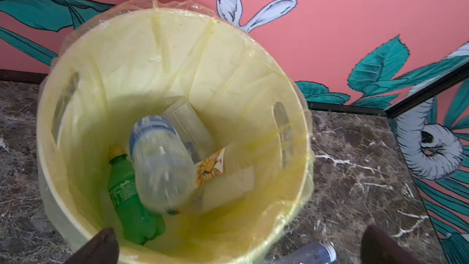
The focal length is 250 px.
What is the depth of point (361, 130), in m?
0.772
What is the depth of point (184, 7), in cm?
30.8
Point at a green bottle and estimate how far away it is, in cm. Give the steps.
Position in the image: (143, 222)
Edge pixels: (111, 168), (150, 239)
Apparent size = √((150 − 111)² + (239 − 168)²) = 81 px
Physical size ≈ 12.7 cm
Distance from the camera = focal length × physical size ÷ apparent size = 250 × 12.7 ÷ 81 = 39.2 cm
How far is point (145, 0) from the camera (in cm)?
28.7
